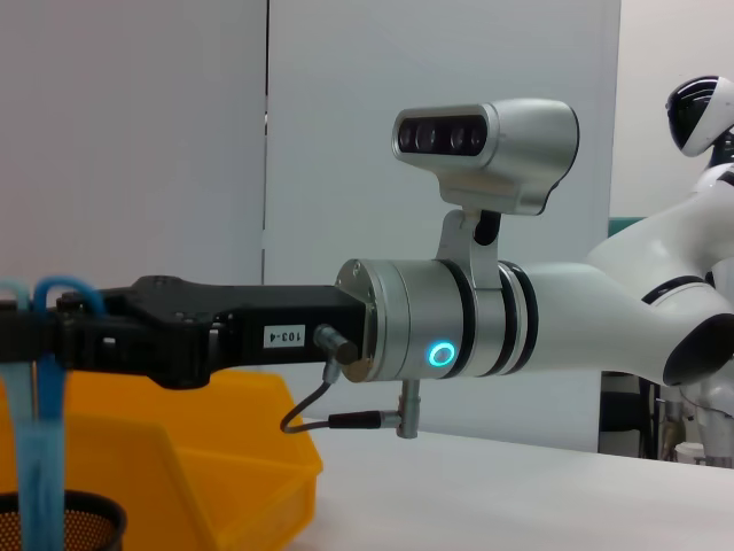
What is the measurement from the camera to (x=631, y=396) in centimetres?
226.7

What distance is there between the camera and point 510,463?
690 millimetres

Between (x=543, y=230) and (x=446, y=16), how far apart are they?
0.256 m

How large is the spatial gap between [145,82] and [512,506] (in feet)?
1.586

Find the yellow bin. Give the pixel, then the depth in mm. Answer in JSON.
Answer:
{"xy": [172, 459], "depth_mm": 366}

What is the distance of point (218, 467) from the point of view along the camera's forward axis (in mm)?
495

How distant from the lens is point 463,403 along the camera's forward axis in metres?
0.789

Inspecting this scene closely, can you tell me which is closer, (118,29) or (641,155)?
(118,29)

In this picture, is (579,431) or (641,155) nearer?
(579,431)

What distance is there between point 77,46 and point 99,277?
182 mm

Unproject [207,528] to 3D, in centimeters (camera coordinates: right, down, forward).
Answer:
(-7.8, 12.9, 36.3)

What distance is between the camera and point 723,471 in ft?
2.251

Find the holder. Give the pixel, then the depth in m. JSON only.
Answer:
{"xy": [63, 521], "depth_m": 0.301}

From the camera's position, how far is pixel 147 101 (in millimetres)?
629

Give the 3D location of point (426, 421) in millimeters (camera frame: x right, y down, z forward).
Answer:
(77, 165, 803)

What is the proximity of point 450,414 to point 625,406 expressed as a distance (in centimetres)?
168.0

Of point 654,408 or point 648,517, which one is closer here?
point 648,517

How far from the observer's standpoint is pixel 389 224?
801 mm

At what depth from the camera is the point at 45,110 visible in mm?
517
